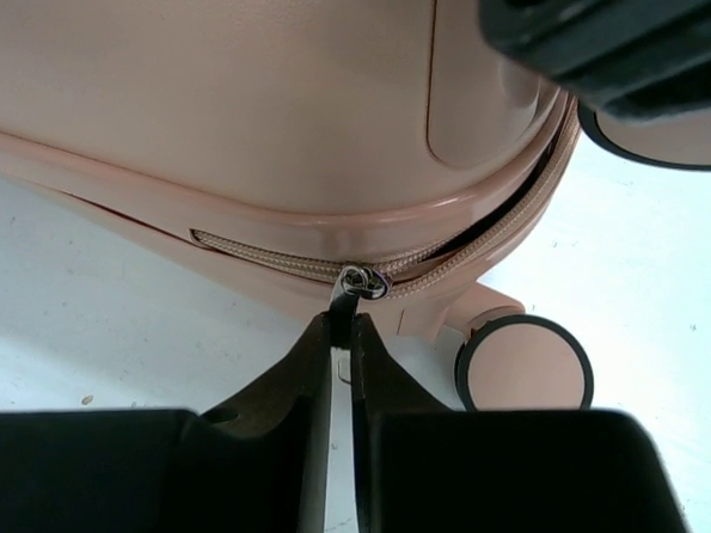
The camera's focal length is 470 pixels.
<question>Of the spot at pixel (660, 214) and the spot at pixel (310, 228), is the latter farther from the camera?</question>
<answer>No.</answer>
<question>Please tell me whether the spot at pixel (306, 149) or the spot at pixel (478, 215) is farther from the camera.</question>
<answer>spot at pixel (478, 215)</answer>
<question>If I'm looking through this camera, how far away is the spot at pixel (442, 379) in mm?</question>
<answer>245</answer>
